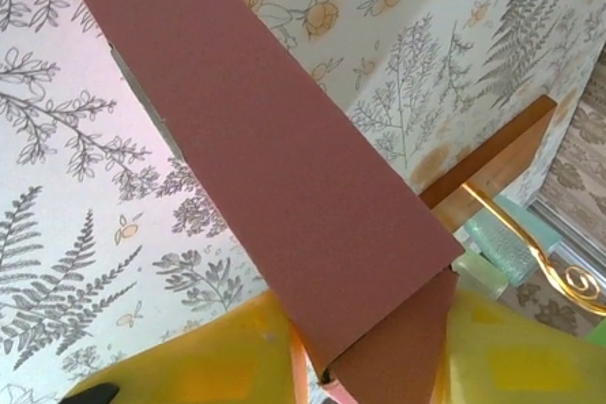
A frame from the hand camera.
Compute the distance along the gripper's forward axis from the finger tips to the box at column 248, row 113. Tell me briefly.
Around 0.026 m forward.
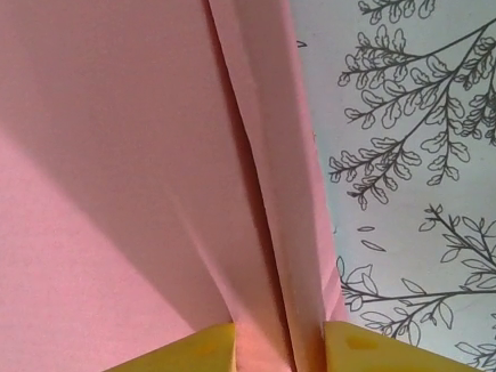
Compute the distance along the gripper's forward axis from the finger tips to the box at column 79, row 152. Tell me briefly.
Around 0.039 m forward.
